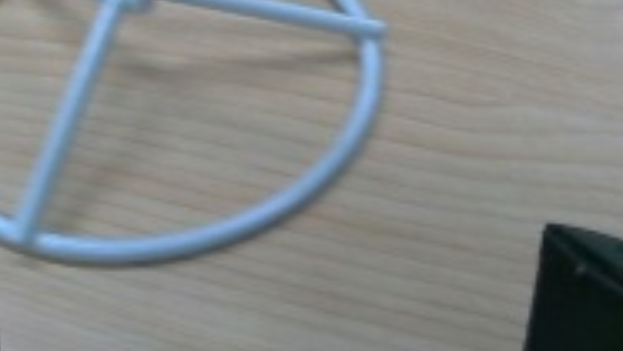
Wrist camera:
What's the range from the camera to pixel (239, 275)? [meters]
0.167m.
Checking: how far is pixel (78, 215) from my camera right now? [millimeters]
176mm.
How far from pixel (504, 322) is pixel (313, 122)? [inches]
2.8in.
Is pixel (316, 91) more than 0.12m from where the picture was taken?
Yes.
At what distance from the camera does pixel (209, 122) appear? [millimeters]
198mm.
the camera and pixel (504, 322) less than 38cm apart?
Yes.
